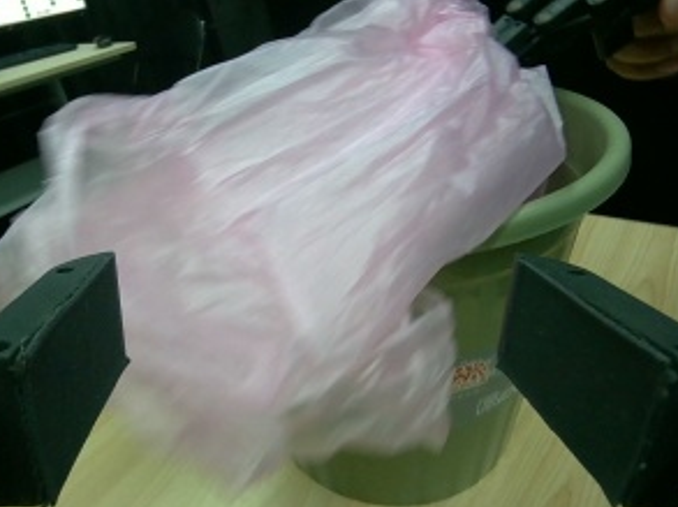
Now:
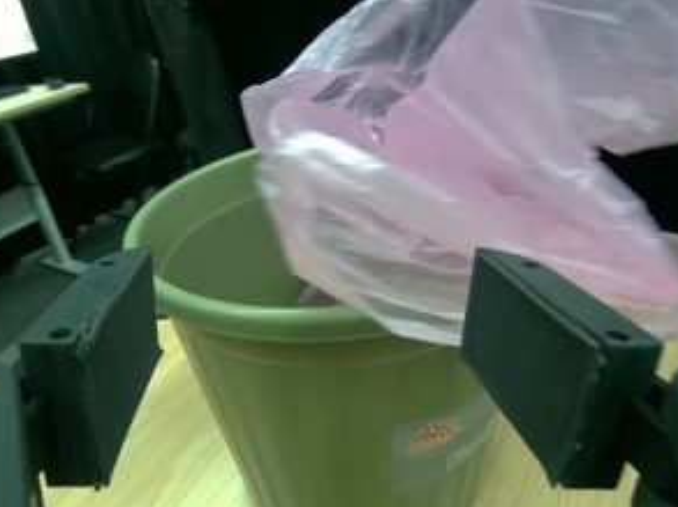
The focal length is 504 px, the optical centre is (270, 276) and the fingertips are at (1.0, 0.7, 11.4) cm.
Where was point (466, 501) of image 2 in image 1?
[493, 454]
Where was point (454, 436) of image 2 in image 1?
[486, 380]
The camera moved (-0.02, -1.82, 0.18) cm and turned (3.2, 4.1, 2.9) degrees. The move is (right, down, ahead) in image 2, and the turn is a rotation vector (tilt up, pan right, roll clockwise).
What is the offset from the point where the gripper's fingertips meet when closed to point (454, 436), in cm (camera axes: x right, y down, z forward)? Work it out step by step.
Same point in image 1: (486, 380)
Lens distortion: small
Corrected for the turn = (486, 380) rotated by (-3.2, -4.1, -2.9) degrees = (452, 396)
Parallax in y = 396 - 436 = -40 px
Pixels from centre = 396 - 276 = 120 px
Depth = (focal length * move down - pixels from centre * move ahead) / parallax = (504 * (-1.82) - 120 * 0.18) / (-40) = (-917.28 - 21.6) / (-40) = -938.88 / (-40) = 23.5 cm
Right of the camera = (x - centre x) * depth / focal length = (454 - 270) * 23.5 / 504 = 8.6 cm
Down from the camera = (y - centre y) * depth / focal length = (436 - 276) * 23.5 / 504 = 7.5 cm
From the fingertips = (right, down, depth) - fingertips = (8.6, 7.5, 23.5) - (1.0, 0.7, 11.4) = (7.6, 6.8, 12.1) cm
If I closed now, would that point be between the fingertips? no
